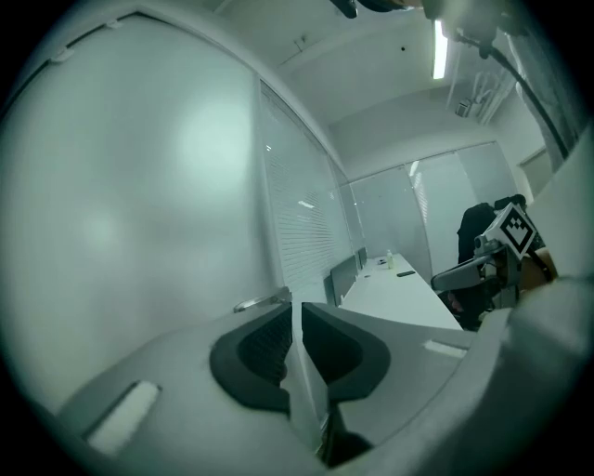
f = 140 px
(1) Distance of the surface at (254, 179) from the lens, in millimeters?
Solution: About 480 millimeters.
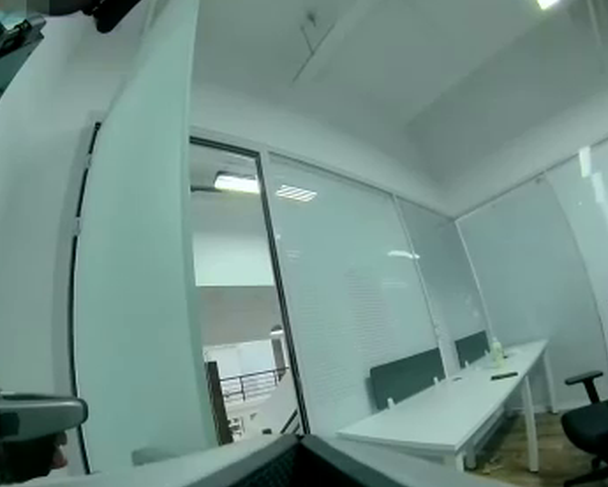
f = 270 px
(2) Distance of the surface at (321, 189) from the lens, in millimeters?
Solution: About 1714 millimeters.
